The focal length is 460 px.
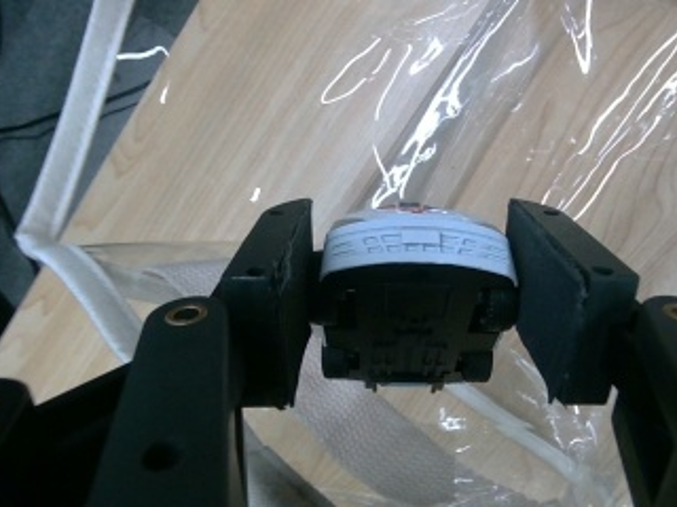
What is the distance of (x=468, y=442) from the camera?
248 mm

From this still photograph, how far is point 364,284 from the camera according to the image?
9.9 centimetres

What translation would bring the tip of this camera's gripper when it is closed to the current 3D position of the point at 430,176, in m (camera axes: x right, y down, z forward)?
(0.038, -0.040, 0.156)

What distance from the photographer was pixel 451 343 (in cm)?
10.5

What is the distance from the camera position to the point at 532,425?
0.234 metres

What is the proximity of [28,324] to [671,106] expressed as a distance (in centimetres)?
45.4

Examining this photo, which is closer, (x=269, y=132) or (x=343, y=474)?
(x=343, y=474)

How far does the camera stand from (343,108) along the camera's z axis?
0.286m

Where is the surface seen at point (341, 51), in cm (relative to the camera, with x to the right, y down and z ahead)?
(0.3, -12.7, 28.9)

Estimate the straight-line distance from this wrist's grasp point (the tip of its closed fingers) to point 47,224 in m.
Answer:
0.123

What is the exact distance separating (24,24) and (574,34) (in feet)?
5.049

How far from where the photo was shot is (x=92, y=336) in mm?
350

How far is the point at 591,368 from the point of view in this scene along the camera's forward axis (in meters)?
0.077

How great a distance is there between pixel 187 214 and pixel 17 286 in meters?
1.162

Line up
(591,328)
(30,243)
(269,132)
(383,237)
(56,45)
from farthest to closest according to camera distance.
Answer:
(56,45) → (269,132) → (30,243) → (383,237) → (591,328)

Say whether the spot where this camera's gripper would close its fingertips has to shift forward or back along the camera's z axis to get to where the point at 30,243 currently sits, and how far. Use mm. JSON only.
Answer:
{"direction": "forward", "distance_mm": 48}

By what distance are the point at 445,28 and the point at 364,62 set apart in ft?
0.170

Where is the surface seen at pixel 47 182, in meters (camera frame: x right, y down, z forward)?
(-0.096, -0.024, 0.161)

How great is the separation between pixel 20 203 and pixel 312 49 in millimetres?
1273

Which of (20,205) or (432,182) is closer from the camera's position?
(432,182)

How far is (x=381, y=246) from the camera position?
9.9 cm

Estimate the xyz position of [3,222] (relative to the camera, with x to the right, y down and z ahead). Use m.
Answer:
(-0.863, -0.080, 1.272)

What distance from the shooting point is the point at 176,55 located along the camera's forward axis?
1.103ft

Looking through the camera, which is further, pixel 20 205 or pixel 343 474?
pixel 20 205

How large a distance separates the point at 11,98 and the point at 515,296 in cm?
158.8

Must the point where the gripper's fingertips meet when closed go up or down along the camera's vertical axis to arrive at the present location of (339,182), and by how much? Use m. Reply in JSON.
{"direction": "up", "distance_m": 0.039}

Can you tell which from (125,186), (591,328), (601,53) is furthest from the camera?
(125,186)
